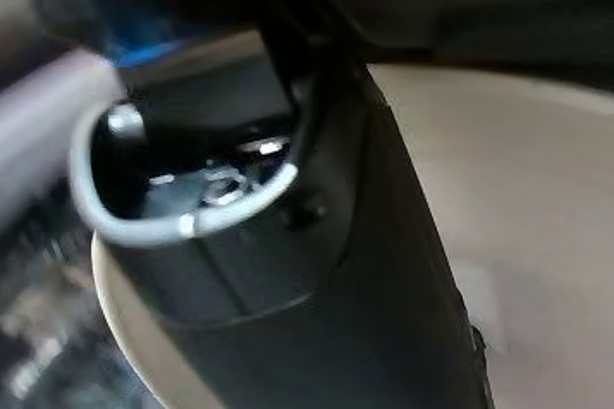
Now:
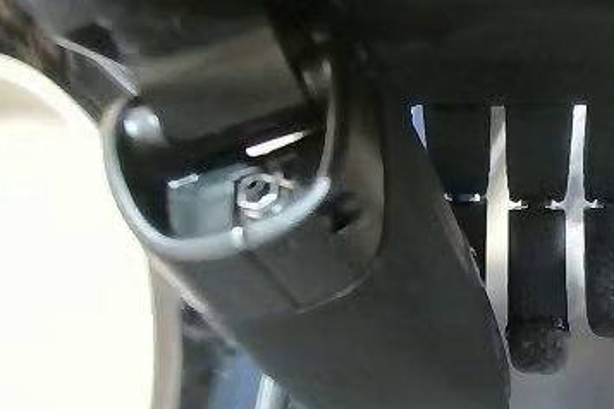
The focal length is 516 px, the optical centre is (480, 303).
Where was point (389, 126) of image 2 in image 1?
on the gripper
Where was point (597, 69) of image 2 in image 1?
on the gripper
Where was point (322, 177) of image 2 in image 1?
moved
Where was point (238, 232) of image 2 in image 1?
moved
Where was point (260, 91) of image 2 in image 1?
on the gripper
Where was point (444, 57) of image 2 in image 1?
on the gripper
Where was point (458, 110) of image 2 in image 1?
moved
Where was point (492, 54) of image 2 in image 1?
on the gripper
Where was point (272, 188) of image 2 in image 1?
moved
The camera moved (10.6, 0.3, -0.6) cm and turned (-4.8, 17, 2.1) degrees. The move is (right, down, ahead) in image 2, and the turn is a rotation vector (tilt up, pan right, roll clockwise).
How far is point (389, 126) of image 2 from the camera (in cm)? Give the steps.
In image 1: it moves with the camera, so can't triangulate
Depth by eye ≈ 6.0 cm
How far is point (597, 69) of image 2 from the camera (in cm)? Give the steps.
In image 1: it moves with the camera, so can't triangulate
Depth by eye ≈ 7.4 cm
